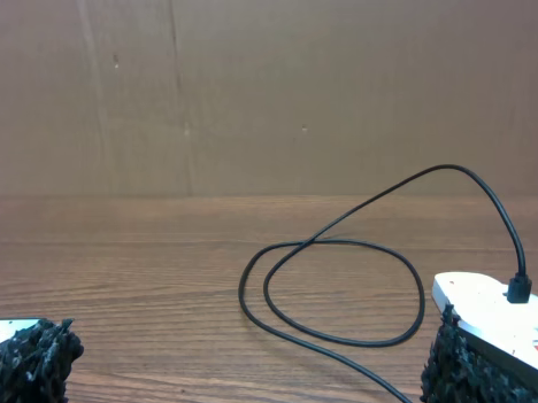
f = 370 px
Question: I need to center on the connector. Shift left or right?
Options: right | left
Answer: right

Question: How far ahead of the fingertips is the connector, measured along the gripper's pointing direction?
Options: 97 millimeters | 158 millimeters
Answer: 158 millimeters

